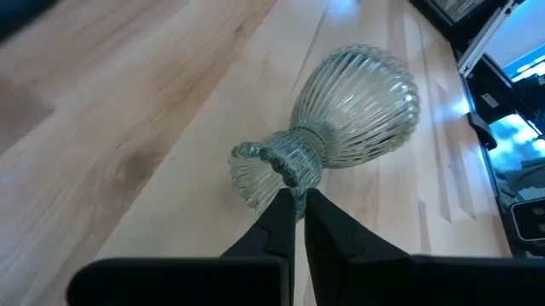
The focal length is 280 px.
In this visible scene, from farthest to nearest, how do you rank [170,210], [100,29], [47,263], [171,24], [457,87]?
[457,87] → [171,24] → [100,29] → [170,210] → [47,263]

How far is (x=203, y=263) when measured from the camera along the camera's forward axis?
0.114 ft

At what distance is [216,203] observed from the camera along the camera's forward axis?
5.26 inches

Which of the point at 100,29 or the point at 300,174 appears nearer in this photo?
the point at 300,174

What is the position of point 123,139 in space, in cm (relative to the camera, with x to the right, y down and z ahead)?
(-6.8, -0.7, 12.3)

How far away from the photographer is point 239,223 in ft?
0.443

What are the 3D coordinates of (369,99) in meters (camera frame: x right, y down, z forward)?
(0.046, -0.028, 0.133)

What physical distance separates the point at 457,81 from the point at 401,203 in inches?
15.24

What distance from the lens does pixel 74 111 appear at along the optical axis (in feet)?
0.383

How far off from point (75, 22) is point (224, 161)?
0.331 ft

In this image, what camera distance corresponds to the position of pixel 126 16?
0.503 feet

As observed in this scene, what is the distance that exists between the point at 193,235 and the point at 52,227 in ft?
0.166

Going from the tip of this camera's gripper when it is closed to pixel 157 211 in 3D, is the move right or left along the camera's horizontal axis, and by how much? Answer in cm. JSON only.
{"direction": "left", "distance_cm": 6.0}

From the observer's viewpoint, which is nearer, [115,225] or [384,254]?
[384,254]

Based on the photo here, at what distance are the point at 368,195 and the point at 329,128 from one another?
0.088m

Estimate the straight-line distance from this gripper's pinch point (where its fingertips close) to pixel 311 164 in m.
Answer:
0.019

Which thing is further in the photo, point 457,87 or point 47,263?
point 457,87

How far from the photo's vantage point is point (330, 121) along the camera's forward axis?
13.4 centimetres

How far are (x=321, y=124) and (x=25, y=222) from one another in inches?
4.78

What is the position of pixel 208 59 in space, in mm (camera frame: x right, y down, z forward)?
(-42, -61, 173)

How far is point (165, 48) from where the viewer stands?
159mm

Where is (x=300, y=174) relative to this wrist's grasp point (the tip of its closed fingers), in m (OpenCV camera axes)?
(0.000, -0.012, 0.001)

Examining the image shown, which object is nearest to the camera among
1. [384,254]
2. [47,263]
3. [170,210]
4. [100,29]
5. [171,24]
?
[384,254]

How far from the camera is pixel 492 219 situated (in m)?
0.298

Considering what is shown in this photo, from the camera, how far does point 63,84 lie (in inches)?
4.70

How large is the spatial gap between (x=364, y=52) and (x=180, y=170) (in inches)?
4.18

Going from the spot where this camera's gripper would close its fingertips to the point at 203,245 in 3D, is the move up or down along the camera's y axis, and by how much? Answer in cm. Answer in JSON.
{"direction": "down", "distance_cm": 2.0}
